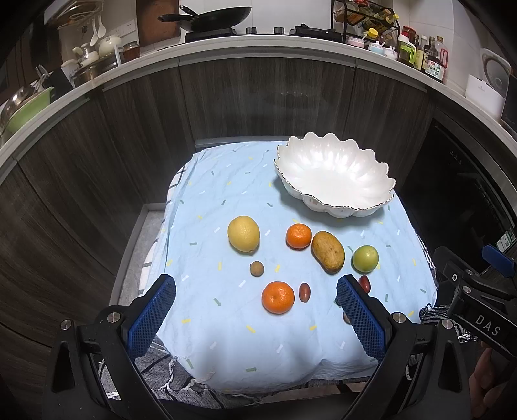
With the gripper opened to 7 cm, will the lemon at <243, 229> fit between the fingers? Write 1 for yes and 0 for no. 1
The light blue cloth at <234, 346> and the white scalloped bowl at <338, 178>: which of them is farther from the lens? the white scalloped bowl
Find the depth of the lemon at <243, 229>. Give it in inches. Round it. 12 in
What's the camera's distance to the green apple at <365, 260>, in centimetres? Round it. 29 cm
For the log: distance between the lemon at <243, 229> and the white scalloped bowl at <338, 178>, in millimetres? 294 mm
